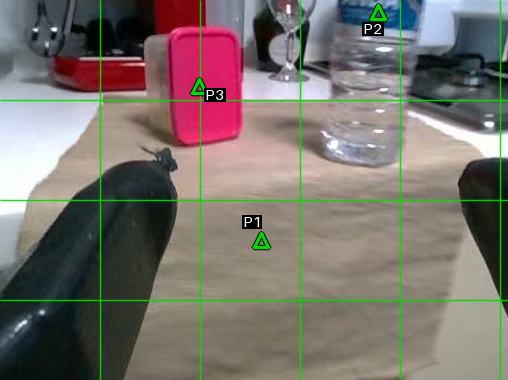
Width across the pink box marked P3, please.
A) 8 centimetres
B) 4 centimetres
A)
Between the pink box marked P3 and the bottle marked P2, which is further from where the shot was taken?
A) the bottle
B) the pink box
B)
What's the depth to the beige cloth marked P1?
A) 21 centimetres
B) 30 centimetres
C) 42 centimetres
B)
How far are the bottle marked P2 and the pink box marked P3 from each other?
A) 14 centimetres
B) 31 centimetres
A)
